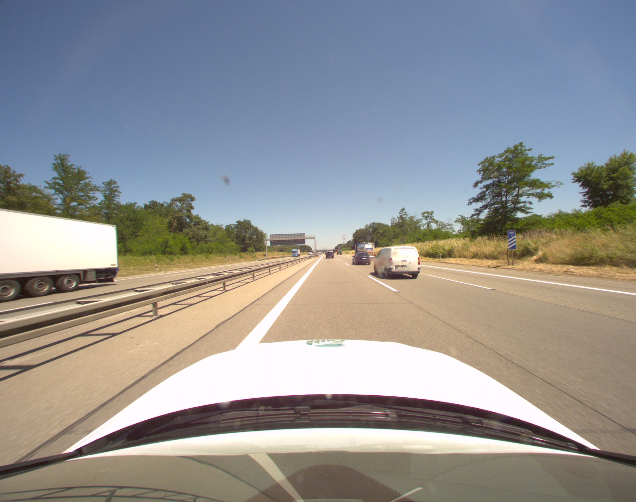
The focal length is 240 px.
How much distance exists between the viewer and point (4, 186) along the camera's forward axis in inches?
1614

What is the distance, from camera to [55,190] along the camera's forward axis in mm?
36825

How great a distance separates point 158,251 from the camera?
4169cm

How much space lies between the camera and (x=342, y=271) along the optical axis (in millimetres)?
18980

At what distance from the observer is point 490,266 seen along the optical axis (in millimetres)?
20464

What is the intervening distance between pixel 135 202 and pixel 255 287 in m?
53.1

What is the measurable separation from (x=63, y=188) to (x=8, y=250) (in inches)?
1714

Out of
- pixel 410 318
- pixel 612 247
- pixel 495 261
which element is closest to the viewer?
pixel 410 318

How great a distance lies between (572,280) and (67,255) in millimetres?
26433

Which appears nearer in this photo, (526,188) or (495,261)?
(495,261)

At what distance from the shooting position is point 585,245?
49.0ft

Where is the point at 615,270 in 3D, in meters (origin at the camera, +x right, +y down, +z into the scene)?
(15.09, 1.09, 12.27)

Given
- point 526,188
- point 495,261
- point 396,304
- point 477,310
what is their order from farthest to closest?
1. point 526,188
2. point 495,261
3. point 396,304
4. point 477,310

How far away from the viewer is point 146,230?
46032mm

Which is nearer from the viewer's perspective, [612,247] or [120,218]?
[612,247]

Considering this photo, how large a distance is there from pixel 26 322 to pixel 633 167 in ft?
255

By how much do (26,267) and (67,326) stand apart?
500 inches

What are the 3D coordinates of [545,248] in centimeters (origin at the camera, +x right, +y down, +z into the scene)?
(1629, -10, 1736)

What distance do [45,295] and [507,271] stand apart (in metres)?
27.4

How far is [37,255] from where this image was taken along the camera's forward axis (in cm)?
1172

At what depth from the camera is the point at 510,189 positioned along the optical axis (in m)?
31.9

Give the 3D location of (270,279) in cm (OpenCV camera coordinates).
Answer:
(-307, 173, 1399)
